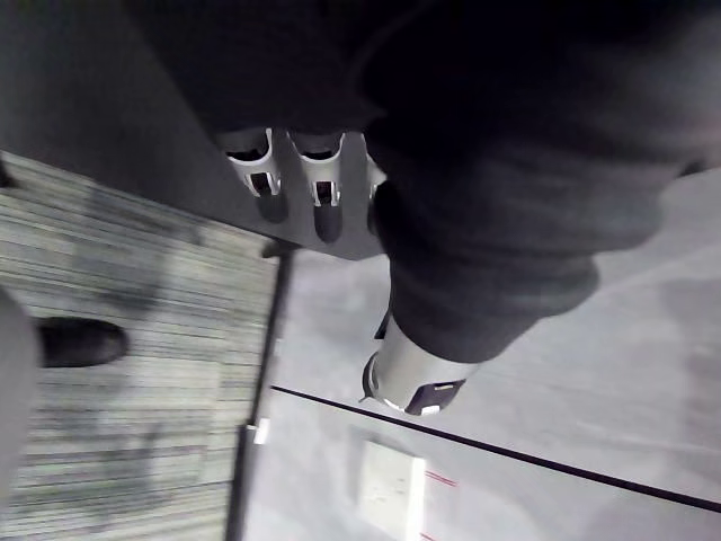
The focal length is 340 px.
Is it more than 110 mm from the camera to the spot at 334,192?
Answer: yes
In this image, which is closer: the spot at 43,508 or the spot at 372,149?
Answer: spot at 372,149
Which sits closer to the camera, the spot at 127,304 or the spot at 434,334, in this frame?
Answer: spot at 434,334
How far from the spot at 19,472 is the spot at 372,149? (in millimeters) Leave out the unit.
Answer: 642
how far away is the spot at 19,472 from the camera in this shot
(in millimeters) Leave out the unit.
Answer: 428
